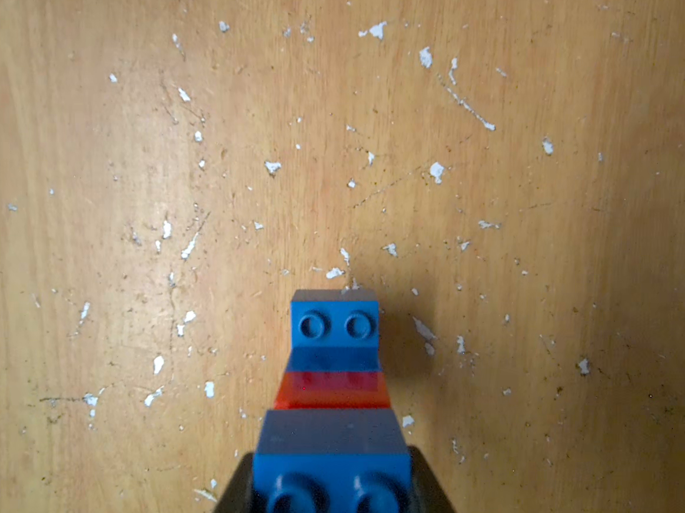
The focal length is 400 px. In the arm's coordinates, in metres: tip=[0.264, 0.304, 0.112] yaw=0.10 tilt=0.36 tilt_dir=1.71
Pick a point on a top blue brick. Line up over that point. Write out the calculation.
Top blue brick: pixel (332, 317)
Spot straight below the gripper: (321, 472)
Error right in the image ≈ 0.003 m
Error up in the image ≈ 0.025 m
Image right, in the arm's axes = (cos(yaw), sin(yaw)) = (cos(0.10), sin(0.10)) = (0.995, 0.100)
Image up, in the arm's axes = (-sin(yaw), cos(yaw)) = (-0.100, 0.995)
Move = error right * image right + error up * image up = 0.003 * (0.995, 0.100) + 0.025 * (-0.100, 0.995) = (0.000, 0.025) m
New position = tip + move = (0.264, 0.304) + (0.000, 0.025) = (0.264, 0.329) m
Distance to move = sqrt(0.000^2 + 0.025^2) = 0.025 m
Lined up already (within 0.02 m)? 0.025 >= 0.02, so no
